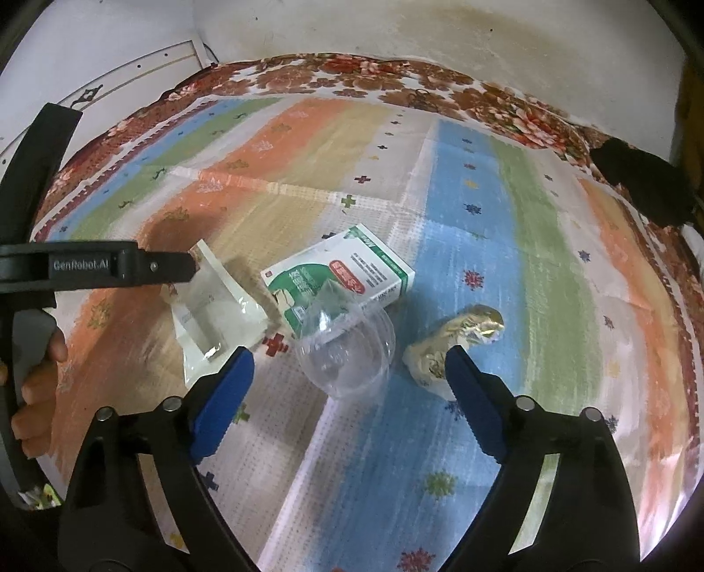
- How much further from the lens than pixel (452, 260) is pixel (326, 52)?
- ~19.7 in.
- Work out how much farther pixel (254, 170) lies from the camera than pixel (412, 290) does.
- ~4.6 in.
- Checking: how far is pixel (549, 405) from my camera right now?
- ~6.3 in.
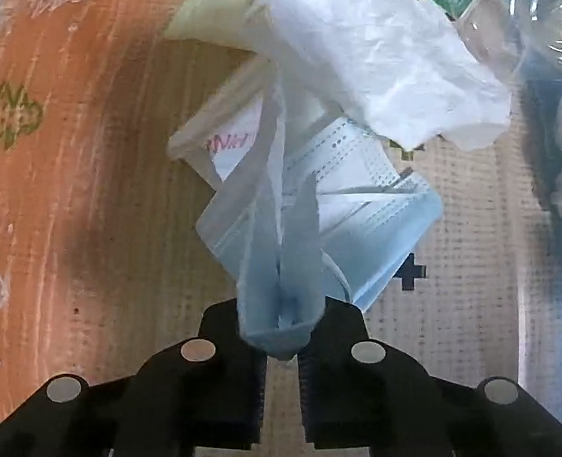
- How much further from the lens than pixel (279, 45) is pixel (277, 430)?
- ~1.3 in.
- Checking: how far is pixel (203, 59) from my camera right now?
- ~7.4 in.
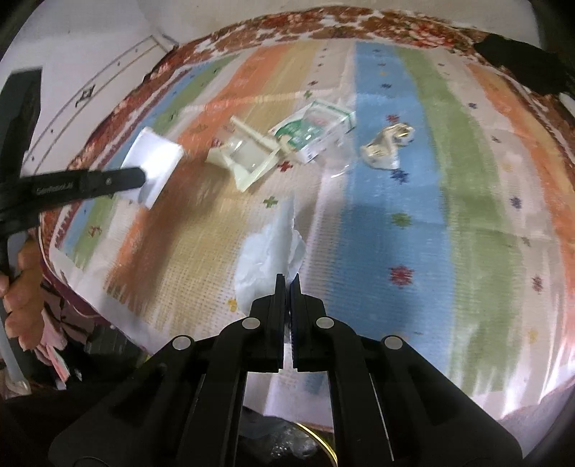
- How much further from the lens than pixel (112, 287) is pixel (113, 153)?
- ~8.8 in.
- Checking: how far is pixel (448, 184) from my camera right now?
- ~8.1 in.
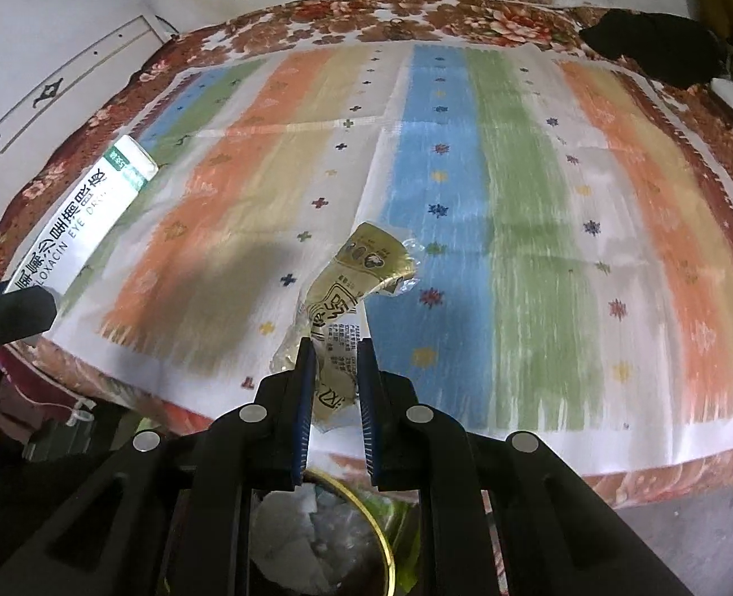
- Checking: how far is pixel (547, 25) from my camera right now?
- ~25.5 in.
